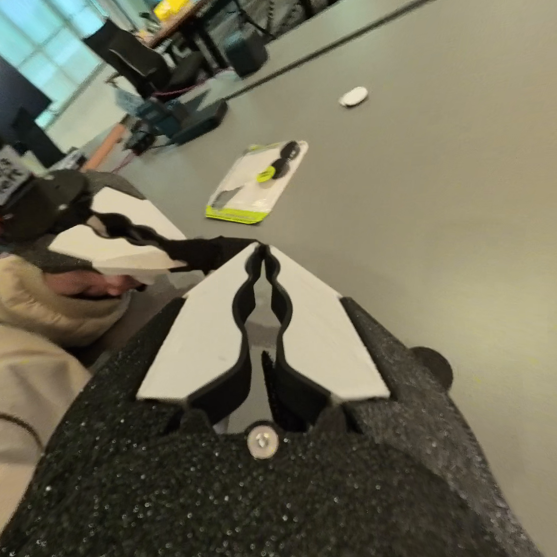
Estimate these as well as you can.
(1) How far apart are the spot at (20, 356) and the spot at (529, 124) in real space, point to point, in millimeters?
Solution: 448 mm
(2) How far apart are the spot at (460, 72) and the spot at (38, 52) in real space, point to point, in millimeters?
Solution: 6648 mm
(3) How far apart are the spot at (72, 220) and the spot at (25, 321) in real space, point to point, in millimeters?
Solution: 163 mm
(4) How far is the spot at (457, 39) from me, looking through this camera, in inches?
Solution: 10.8 in
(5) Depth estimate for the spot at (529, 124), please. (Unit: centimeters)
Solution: 19.4 cm
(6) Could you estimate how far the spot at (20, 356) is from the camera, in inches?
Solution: 9.0 in
